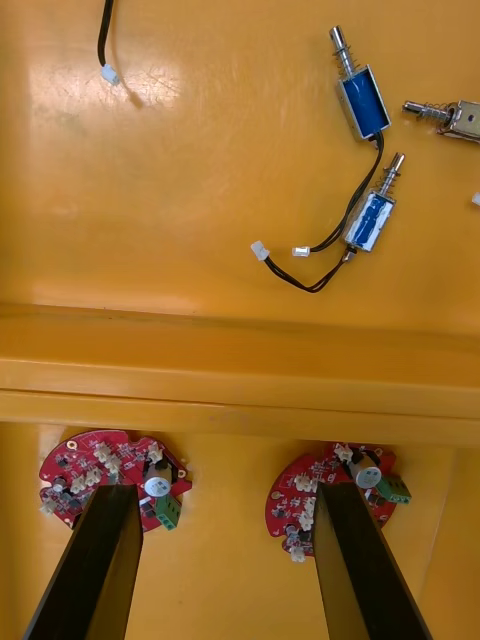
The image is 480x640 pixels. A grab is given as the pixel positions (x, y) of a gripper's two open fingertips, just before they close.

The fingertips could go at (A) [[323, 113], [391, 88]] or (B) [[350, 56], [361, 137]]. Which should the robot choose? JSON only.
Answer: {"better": "A", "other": "too_narrow"}

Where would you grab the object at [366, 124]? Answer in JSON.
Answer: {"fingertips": [[321, 115], [391, 80]]}

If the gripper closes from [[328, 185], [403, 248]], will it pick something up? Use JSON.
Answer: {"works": true}

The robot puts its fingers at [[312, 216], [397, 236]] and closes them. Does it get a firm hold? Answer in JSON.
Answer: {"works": true}

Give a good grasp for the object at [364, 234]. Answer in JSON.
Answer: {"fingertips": [[334, 193], [387, 255]]}

